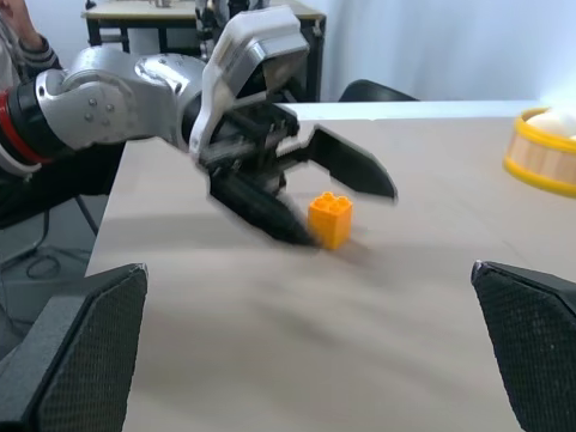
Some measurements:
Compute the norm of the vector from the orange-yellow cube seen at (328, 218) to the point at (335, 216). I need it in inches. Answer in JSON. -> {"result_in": 0.3}
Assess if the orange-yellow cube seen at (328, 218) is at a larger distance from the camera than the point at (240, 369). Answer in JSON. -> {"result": true}
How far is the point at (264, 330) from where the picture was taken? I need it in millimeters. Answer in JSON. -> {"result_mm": 324}
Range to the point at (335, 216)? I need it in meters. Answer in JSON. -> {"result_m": 0.402}
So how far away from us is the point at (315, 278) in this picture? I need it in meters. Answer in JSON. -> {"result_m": 0.382}
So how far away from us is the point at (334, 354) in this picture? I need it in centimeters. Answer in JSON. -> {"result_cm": 30.8}
